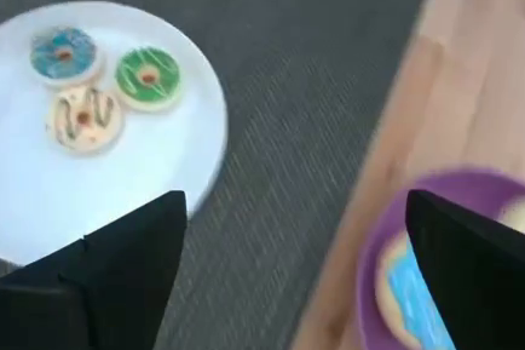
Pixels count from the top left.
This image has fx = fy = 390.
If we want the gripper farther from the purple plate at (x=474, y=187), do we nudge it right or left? left
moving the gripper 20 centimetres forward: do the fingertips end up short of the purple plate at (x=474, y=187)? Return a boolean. false
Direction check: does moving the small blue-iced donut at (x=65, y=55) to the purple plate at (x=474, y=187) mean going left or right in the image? right
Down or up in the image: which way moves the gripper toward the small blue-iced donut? up
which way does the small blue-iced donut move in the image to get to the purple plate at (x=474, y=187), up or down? down
